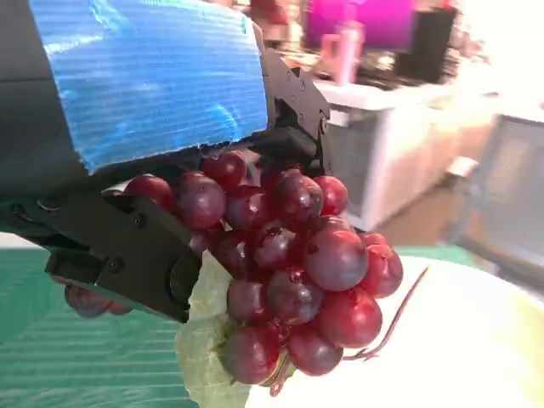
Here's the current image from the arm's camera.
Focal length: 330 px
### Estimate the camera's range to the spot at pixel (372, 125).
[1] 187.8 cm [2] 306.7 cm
1

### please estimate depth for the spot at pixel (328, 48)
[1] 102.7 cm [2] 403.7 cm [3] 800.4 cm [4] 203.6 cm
4

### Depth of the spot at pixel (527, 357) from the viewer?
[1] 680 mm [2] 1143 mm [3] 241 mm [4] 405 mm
3

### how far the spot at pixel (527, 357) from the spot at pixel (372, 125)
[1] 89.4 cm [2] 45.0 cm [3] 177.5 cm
3

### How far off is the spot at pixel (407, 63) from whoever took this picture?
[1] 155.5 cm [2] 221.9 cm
2

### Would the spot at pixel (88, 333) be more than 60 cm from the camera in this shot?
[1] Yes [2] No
2

